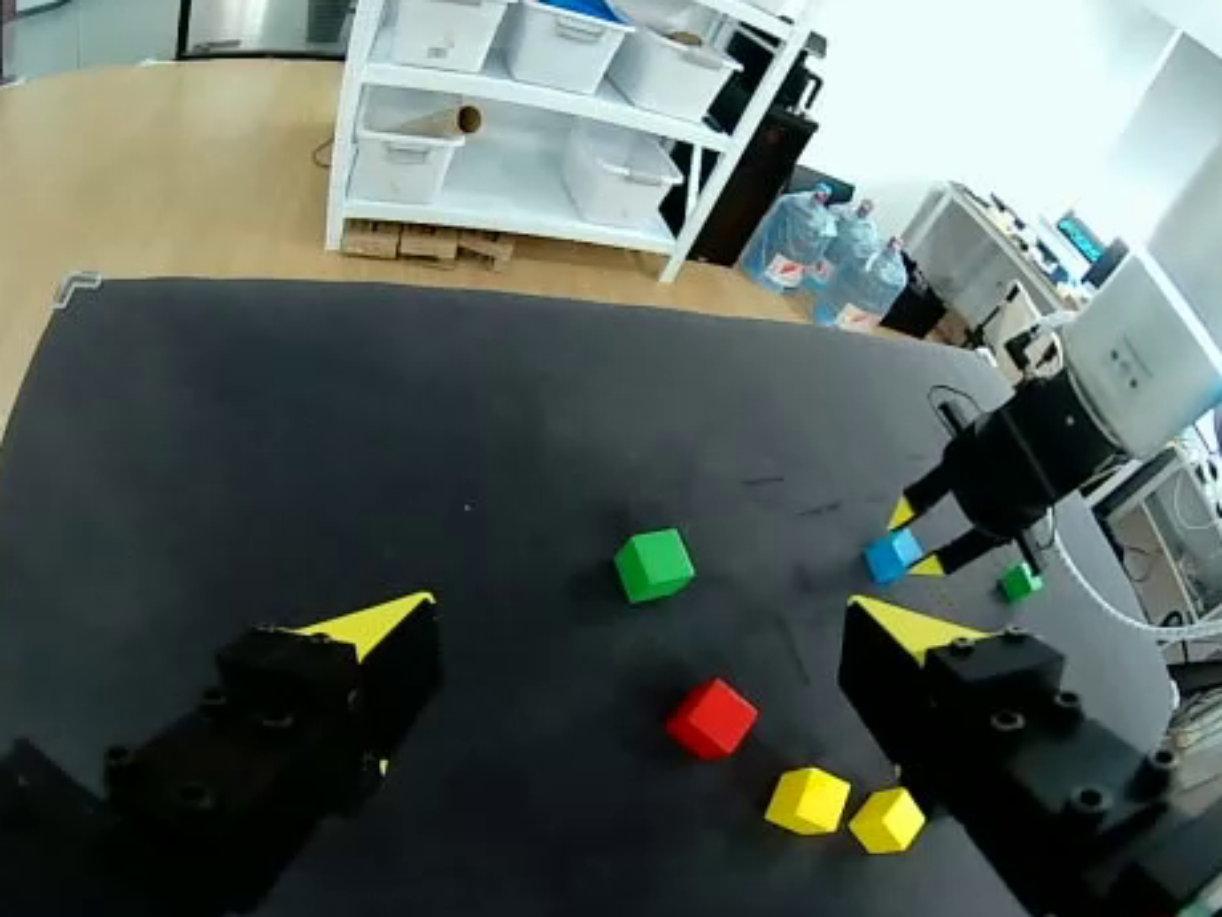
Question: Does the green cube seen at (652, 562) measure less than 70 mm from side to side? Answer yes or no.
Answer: Yes

